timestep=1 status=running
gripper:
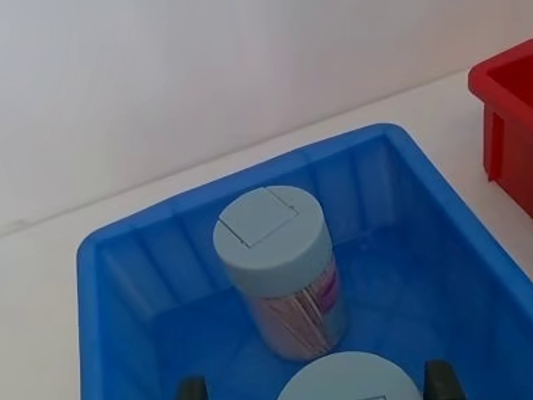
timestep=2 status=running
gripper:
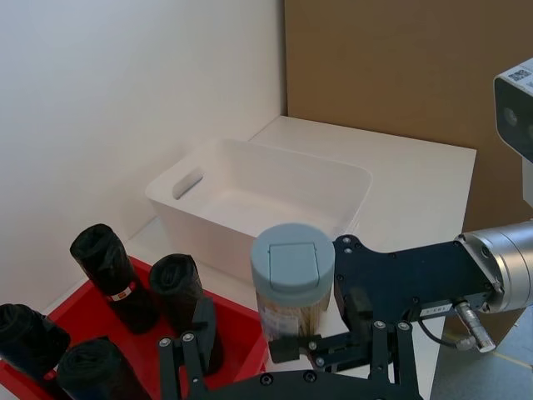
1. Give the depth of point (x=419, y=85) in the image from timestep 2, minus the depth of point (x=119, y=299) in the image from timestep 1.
15.9 inches
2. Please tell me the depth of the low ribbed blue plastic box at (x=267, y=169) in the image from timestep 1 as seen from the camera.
10.9 inches
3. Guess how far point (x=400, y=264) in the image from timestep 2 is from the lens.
8.4 inches
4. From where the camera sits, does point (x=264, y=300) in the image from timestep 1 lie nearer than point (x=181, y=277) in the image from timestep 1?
Yep
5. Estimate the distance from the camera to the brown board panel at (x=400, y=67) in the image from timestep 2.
26.7 inches
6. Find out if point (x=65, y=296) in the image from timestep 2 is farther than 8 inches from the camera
Yep
